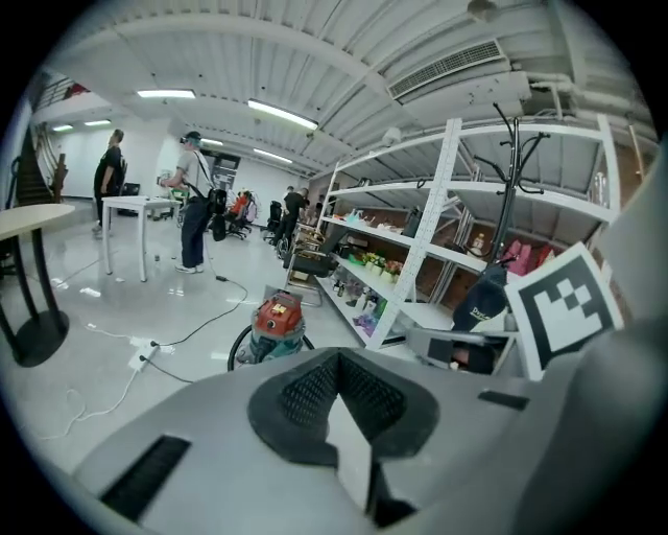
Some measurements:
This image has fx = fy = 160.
Out of the vacuum cleaner at 279,319 and the spot at pixel 376,212, the one further from the camera is the spot at pixel 376,212.
A string stretched from the vacuum cleaner at 279,319 to the spot at pixel 455,163 would measure 6 feet.
Looking through the camera, the spot at pixel 237,309 is about 4 feet away.
